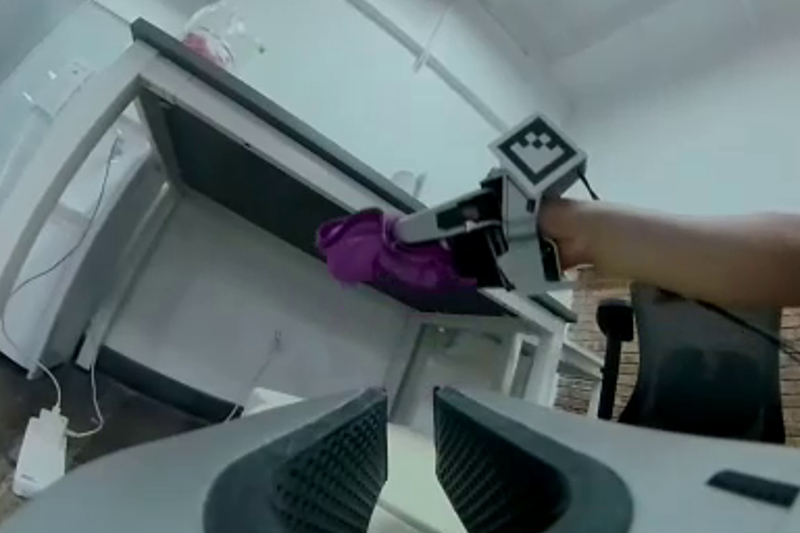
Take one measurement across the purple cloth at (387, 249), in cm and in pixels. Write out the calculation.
Actual span ≈ 14.4 cm
Edge pixels: (316, 244), (451, 254)
Span in the image = √((451 - 316)² + (254 - 244)²) = 135 px
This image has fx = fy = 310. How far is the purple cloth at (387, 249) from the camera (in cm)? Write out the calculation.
Distance = focal length × actual span / span in the image = 310 × 14.4 / 135 = 33.1 cm
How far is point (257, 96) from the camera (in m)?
0.454
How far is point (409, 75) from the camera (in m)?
1.726
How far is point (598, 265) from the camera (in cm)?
25.9
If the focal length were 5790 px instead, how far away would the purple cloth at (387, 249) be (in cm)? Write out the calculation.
Distance = focal length × actual span / span in the image = 5790 × 14.4 / 135 = 617.6 cm
